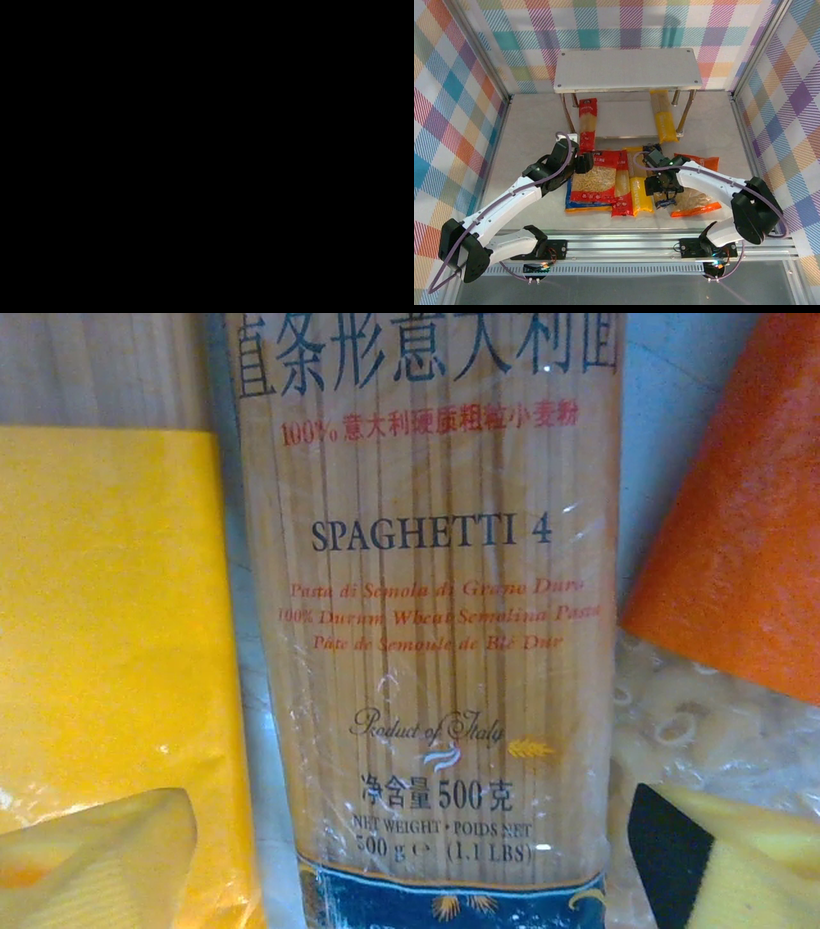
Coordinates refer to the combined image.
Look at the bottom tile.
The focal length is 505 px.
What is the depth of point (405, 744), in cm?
10.9
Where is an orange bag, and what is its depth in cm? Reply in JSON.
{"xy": [731, 544], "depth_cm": 10.3}
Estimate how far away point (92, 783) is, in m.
0.108
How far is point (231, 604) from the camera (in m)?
0.118
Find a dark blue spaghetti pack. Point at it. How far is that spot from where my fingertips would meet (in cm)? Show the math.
Where the fingertips would meet: pixel (412, 813), depth ~ 9.3 cm
Dark blue spaghetti pack: pixel (436, 608), depth ~ 9.9 cm
Ahead = object depth - fingertip depth = 9.9 - 9.3 = 0.6 cm
Right of the fingertips ~ 0.5 cm
Down from the fingertips ~ -3.8 cm
Distance = sqrt(ahead**2 + right**2 + down**2) = sqrt(0.6**2 + 0.5**2 + (-3.8)**2) = 3.9 cm
